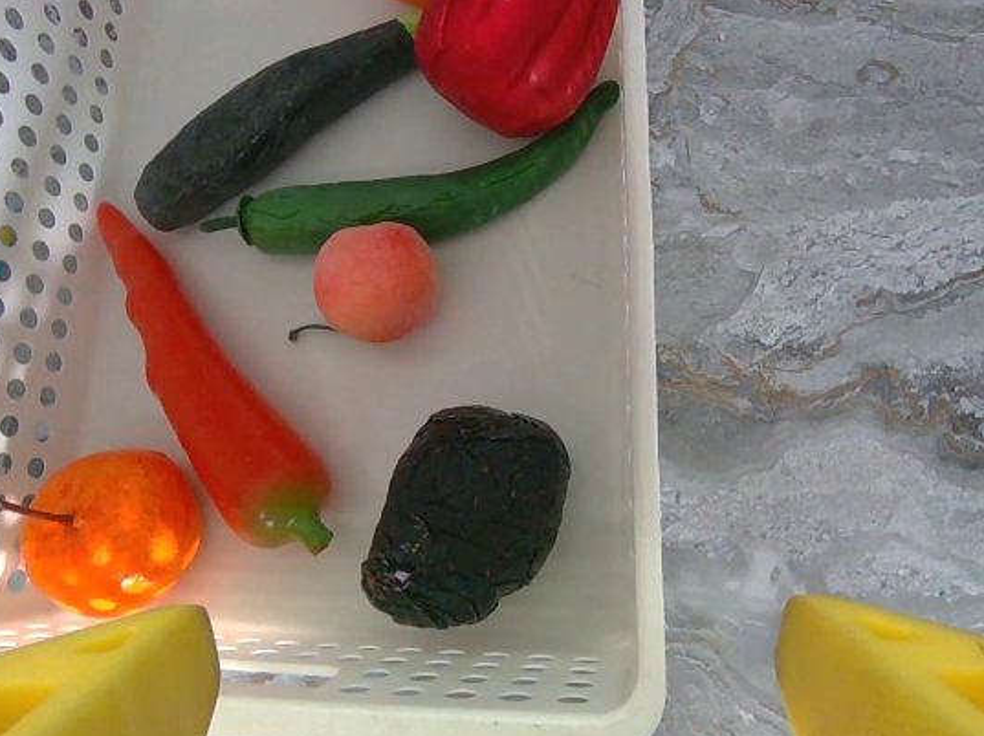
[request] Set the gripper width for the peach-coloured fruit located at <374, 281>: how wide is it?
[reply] 0.045 metres
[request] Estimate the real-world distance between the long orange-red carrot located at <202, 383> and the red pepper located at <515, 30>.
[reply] 0.171 metres
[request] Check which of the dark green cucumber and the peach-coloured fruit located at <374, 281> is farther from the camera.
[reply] the dark green cucumber
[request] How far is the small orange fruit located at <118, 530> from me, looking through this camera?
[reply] 0.248 metres
